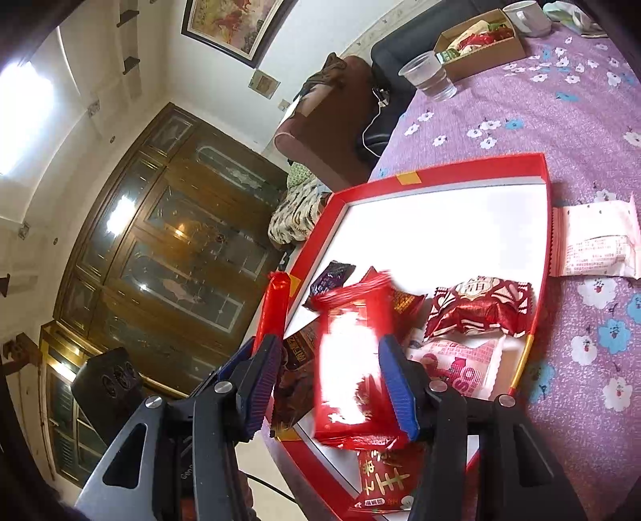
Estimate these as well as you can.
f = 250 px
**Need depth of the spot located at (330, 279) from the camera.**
I'd say 263 mm.

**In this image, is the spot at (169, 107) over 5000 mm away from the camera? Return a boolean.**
False

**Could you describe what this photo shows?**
In a tilted indoor view, a black gripper reaches over wrapped snacks on a red-edged white surface laid on a purple flowered cloth, with wooden glass-paneled doors and a brown armchair in the background.

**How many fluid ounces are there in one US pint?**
One US pint contains 16 US fluid ounces.

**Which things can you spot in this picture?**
I can see a black two-jawed gripper, several snack packets, a red-rimmed white board or tray, a floral purple cloth, a clear plastic cup, a small cardboard box, a white mug, a brown armchair, a framed picture and wooden doors with glass panels.

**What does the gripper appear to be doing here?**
It seems to be picking up or placing a shiny red packet among the other snack packets on a red-rimmed white board or tray.

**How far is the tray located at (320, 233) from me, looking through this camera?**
Close to 317 mm.

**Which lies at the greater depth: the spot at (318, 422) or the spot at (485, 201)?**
The spot at (485, 201) is the farther one.

